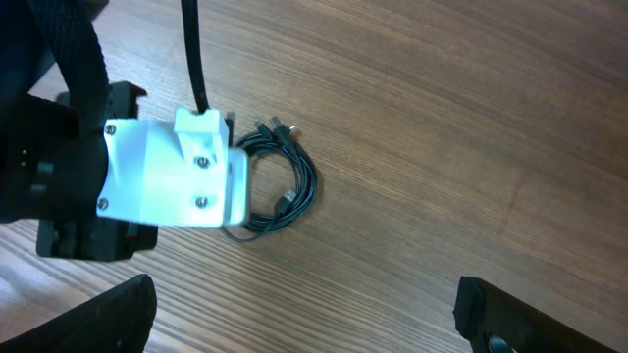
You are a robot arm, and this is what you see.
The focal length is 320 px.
the spot at pixel (63, 86) depth from viewpoint	40 cm
farther of the spot at pixel (352, 237) and the spot at pixel (32, 137)	The spot at pixel (352, 237)
line length the spot at pixel (352, 237) to the spot at pixel (611, 281)	31 cm
